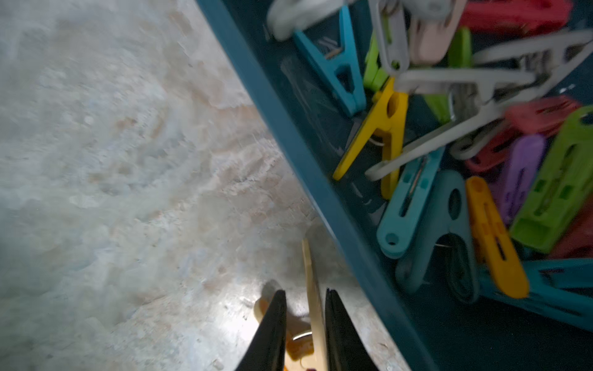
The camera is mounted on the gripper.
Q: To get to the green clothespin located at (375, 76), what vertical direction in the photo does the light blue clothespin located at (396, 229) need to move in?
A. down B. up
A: B
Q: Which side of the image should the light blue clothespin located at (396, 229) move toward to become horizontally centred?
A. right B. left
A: B
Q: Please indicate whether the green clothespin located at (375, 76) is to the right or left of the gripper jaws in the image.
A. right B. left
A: A
